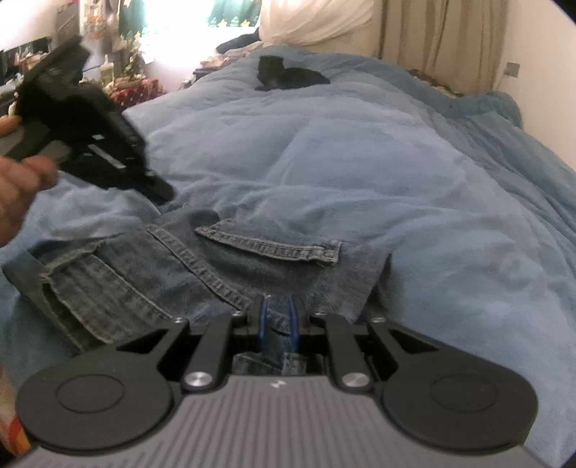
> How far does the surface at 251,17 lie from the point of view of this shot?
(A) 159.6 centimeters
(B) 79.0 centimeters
A
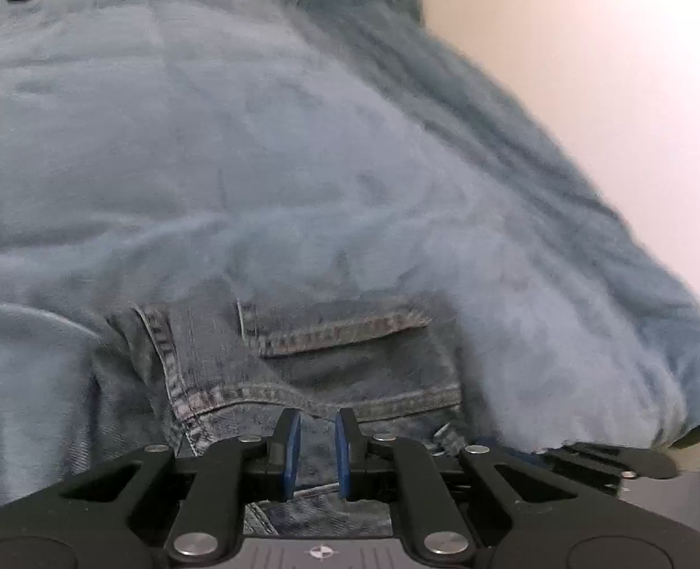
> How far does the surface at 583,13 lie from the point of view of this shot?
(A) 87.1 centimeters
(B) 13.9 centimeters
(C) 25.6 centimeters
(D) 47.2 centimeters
A
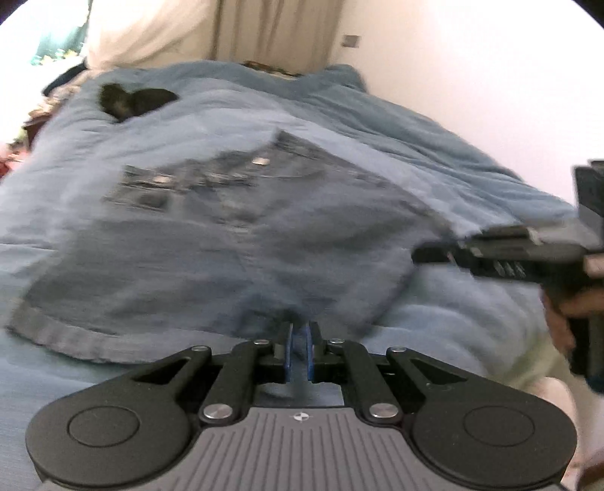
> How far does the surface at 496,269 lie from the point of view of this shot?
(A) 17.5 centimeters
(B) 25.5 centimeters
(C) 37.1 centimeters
A
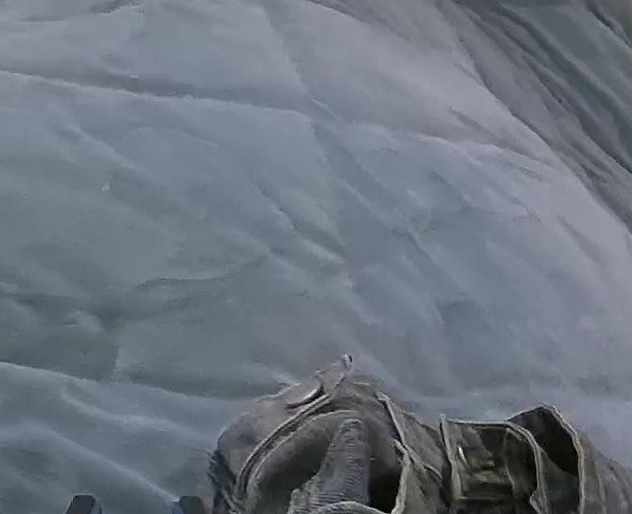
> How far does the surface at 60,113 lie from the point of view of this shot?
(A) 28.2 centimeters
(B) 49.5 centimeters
B
